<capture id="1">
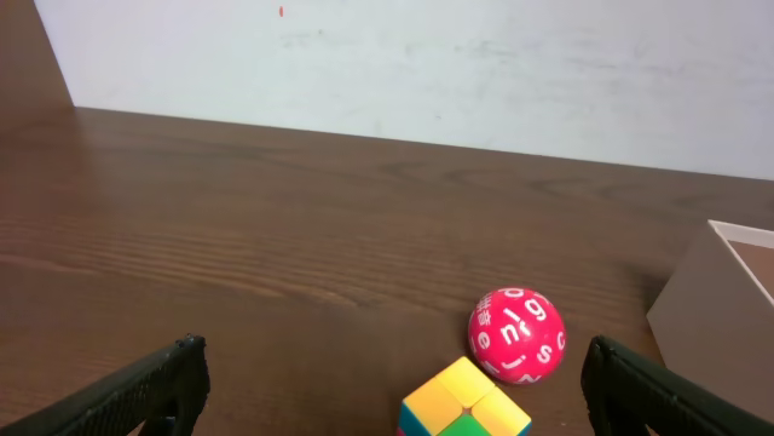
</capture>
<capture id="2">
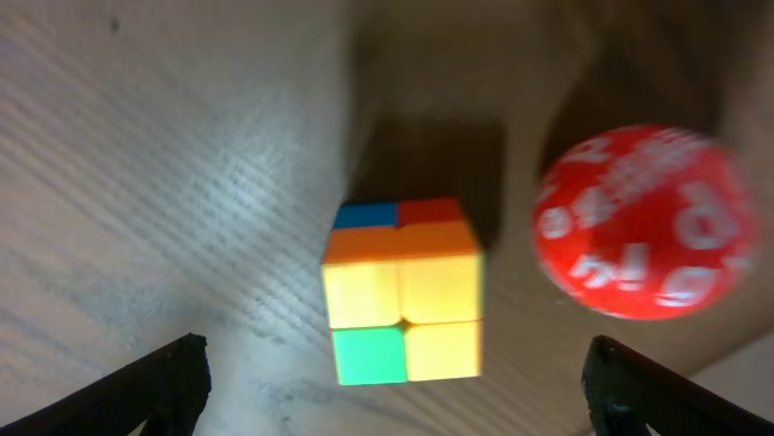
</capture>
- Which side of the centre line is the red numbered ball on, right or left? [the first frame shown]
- Right.
